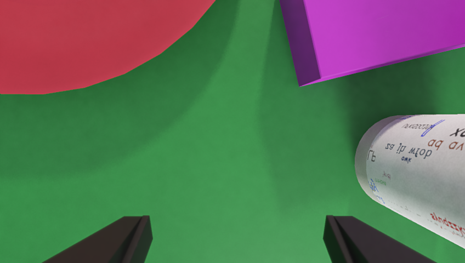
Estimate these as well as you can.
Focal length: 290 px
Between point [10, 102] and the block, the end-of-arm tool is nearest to the block.
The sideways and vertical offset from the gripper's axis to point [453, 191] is 8.3 centimeters right and 0.7 centimeters up.
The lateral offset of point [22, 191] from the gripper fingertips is 13.4 centimeters left.
